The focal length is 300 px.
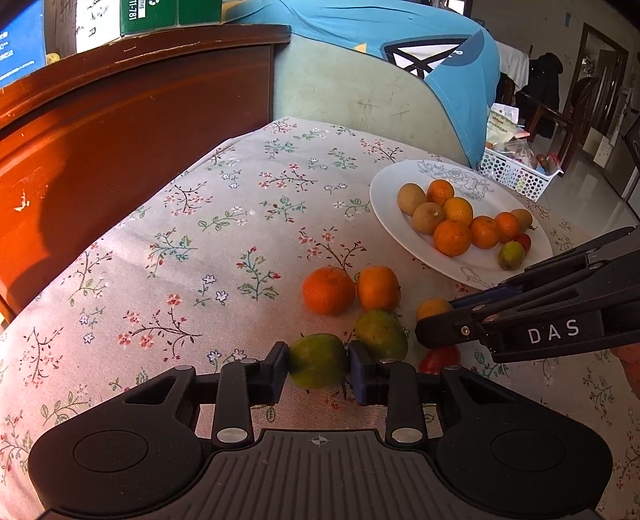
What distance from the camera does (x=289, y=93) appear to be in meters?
0.40

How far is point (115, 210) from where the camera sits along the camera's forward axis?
0.24 metres

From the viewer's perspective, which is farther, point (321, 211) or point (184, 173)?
point (184, 173)

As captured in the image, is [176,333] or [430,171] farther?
[430,171]

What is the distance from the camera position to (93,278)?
19.1 centimetres

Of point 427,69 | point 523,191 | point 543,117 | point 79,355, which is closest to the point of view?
point 79,355

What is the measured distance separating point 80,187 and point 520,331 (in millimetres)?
319

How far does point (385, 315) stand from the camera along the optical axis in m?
0.17

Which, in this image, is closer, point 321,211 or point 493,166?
point 321,211

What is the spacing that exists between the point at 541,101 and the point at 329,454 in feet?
8.66

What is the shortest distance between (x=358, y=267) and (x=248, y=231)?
0.10m

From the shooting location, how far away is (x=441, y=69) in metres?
0.29

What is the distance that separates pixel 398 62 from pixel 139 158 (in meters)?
0.33

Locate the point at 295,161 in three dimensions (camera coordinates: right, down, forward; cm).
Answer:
(-2.9, -13.2, 32.6)

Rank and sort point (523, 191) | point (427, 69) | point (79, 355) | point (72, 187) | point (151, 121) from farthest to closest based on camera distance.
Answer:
point (523, 191), point (427, 69), point (151, 121), point (72, 187), point (79, 355)

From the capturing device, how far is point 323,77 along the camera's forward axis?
0.36m

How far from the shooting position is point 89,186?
0.658 feet

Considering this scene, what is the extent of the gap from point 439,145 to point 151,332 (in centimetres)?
39.8

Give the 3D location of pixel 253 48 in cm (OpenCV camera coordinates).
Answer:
(-8.9, -30.1, 30.2)

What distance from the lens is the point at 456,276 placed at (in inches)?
8.13

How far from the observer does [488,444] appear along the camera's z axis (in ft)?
0.17

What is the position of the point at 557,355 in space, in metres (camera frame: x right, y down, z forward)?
(0.084, 0.028, 0.079)

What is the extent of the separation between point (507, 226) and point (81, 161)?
15.35 inches
